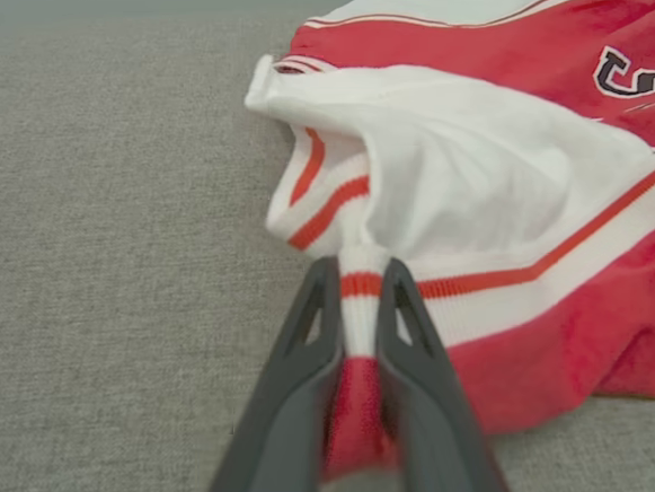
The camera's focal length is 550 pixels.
Prompt: Could you check which is nearer to the camera, the surface at (152, 116) or the surface at (530, 293)?
Response: The surface at (530, 293)

Prompt: Range to the surface at (569, 217)? I need it in cm. Round it.
Response: 17 cm

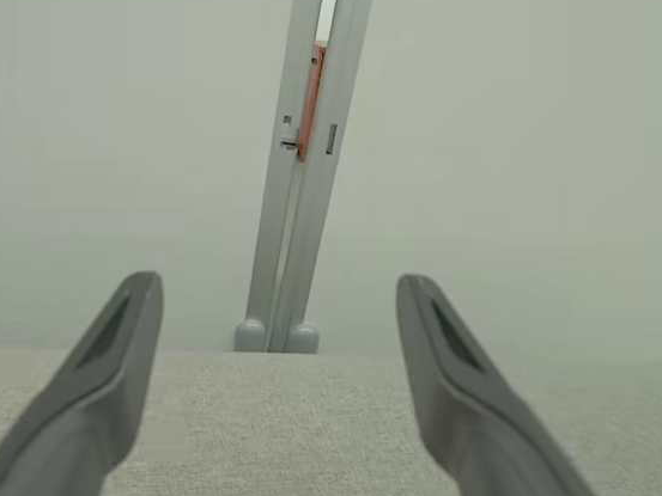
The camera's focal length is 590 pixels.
Prompt: Could you check which is nearer to the camera, the surface at (554, 237) or the surface at (41, 316)?
Response: The surface at (41, 316)

Prompt: Range to the surface at (450, 103)? I need it in cm. Round it.
Response: 72 cm

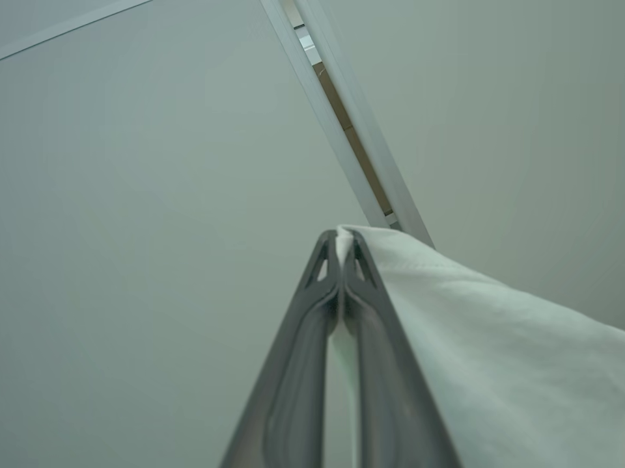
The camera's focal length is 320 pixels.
Prompt: Range to the surface at (621, 304)? I need it in cm. Round it.
Response: 57 cm

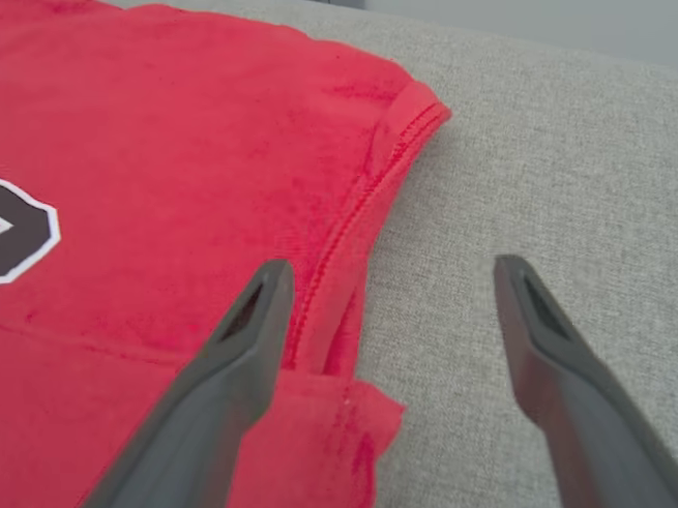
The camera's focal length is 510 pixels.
Prompt: Range to the surface at (589, 131)? I need it in cm. Round it.
Response: 23 cm

